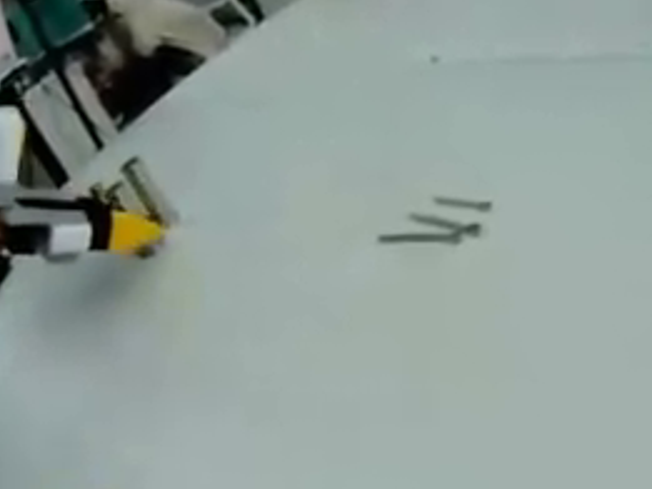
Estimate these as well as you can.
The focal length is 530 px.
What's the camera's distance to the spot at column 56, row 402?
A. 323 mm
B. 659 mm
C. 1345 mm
A
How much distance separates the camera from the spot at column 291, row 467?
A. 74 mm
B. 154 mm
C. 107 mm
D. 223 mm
D
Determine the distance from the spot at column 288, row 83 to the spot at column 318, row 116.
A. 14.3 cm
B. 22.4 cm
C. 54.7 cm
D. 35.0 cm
A
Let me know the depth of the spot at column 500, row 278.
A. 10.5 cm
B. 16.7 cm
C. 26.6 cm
C
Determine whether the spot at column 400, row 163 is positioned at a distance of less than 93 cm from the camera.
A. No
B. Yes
B
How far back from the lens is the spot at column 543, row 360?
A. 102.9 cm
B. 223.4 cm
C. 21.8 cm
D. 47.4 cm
C
